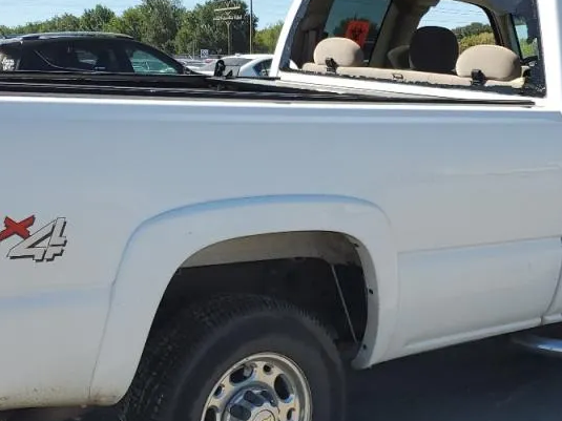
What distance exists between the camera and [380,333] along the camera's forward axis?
12.0 ft

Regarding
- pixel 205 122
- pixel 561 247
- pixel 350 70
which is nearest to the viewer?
pixel 205 122

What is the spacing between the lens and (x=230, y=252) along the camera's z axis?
330cm

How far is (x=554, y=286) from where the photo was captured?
4206mm

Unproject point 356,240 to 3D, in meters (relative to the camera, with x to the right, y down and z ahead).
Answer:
(0.27, 0.11, 3.47)

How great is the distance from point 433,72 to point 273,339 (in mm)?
2453

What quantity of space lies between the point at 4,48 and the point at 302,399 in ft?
30.5

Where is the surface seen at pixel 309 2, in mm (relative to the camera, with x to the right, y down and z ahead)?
(163, -1185, 5705)

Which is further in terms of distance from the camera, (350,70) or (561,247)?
(350,70)

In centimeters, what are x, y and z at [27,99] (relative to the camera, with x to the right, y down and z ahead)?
(-69, -30, 274)

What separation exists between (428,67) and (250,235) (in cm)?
250

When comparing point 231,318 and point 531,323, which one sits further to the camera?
point 531,323

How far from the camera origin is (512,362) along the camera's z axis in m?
5.37

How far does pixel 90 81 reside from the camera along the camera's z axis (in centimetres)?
485

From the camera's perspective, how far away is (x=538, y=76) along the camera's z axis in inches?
172

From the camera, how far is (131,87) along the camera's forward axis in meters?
4.45

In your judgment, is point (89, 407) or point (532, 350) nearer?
point (89, 407)

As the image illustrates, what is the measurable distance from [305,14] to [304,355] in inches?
111

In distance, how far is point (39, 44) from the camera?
39.3 feet

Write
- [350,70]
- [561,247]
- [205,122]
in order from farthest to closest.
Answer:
[350,70], [561,247], [205,122]

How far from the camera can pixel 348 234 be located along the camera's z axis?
342cm

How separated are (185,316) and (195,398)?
265mm

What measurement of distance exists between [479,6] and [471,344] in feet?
6.41
